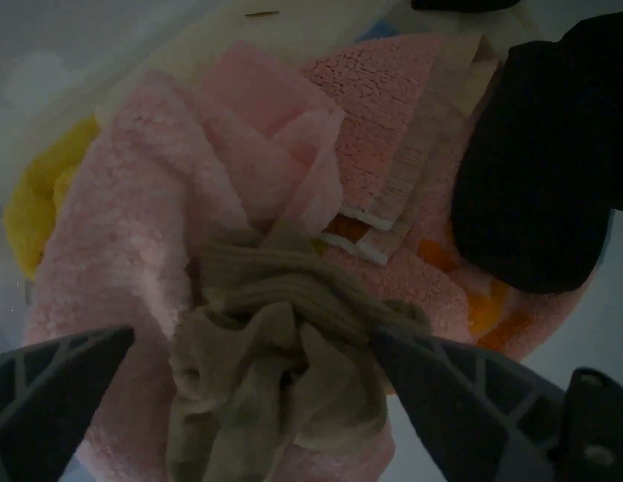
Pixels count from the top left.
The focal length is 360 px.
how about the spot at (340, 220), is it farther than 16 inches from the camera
No.
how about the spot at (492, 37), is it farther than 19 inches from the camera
No.
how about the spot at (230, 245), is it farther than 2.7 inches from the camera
Yes.
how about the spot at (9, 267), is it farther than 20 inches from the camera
No.
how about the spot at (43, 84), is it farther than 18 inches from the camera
No.
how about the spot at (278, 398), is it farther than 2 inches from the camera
Yes.
